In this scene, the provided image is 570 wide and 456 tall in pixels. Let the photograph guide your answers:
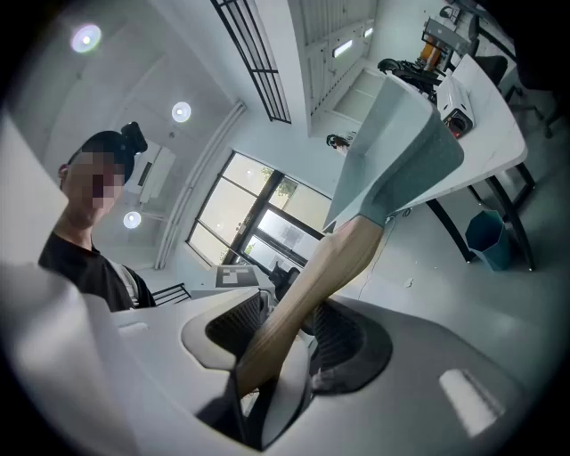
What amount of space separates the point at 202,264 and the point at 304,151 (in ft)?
14.173

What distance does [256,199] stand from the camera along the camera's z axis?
360.6cm

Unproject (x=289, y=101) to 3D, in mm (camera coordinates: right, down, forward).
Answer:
(45, -2557, 2205)

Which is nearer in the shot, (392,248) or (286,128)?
(392,248)

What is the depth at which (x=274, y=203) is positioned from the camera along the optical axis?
3580mm

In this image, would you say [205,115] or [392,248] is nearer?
[392,248]

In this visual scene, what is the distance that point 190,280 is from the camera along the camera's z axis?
365.8 centimetres

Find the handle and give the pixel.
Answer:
[307, 298]

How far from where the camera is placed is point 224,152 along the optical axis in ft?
12.072

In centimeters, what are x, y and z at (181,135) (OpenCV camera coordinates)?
(-296.7, -251.4, 277.3)

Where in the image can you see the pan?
(396,147)

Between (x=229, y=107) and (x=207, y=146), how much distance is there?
1.423m

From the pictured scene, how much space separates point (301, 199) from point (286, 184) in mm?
577

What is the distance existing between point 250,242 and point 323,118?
4046 millimetres

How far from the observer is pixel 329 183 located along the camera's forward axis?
3088 millimetres

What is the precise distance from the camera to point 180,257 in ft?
12.380

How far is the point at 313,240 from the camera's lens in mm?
3324

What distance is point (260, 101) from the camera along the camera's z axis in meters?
2.848

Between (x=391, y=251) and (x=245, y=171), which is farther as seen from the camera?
(x=245, y=171)
